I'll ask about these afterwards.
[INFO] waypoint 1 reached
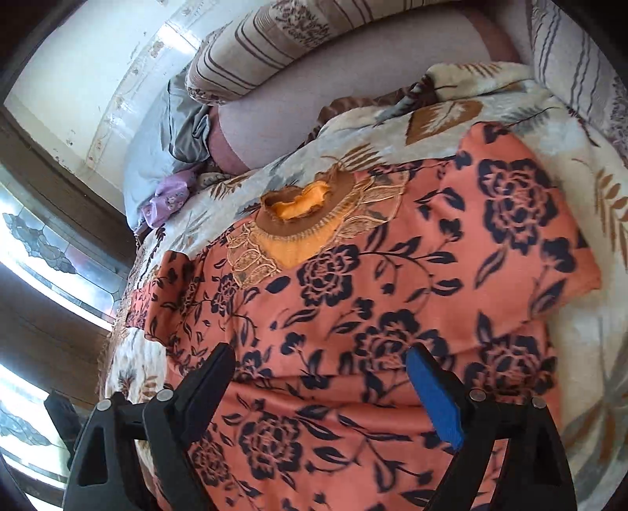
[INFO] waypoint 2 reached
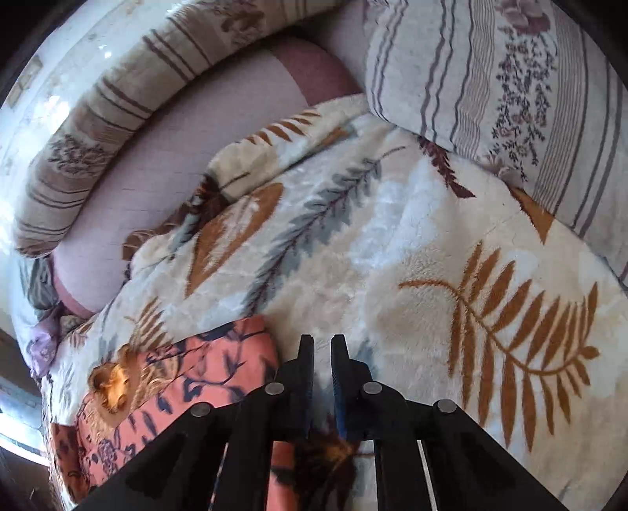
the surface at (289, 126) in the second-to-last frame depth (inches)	17
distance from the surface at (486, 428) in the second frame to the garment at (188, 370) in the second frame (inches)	9
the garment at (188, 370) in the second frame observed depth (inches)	7
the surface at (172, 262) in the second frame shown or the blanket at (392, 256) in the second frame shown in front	blanket at (392, 256) in the second frame shown
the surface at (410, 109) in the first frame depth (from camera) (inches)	12
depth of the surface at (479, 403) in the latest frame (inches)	4
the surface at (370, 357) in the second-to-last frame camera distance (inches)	6
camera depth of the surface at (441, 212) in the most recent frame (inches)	7
